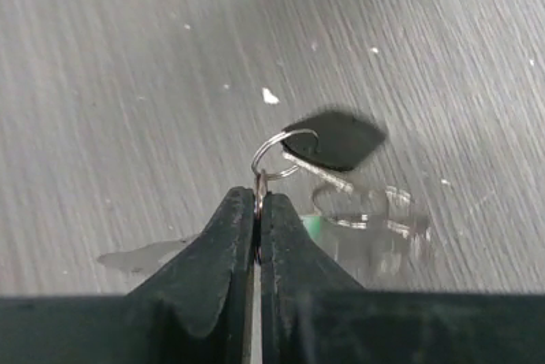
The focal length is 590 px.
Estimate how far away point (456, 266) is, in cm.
29.5
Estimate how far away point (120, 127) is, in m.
0.363
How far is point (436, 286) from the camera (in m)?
0.297
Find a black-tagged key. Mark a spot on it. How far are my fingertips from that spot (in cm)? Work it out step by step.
Where the fingertips would meet: at (254, 203), depth ≈ 14.9 cm
Black-tagged key: at (347, 141), depth ≈ 31.7 cm
Ahead = object depth - fingertip depth = 31.7 - 14.9 = 16.8 cm
Right of the fingertips ≈ 4.7 cm
Down from the fingertips ≈ -1.3 cm
Straight-line distance = √(ahead² + right² + down²) = √(16.8² + 4.7² + (-1.3)²) = 17.5 cm
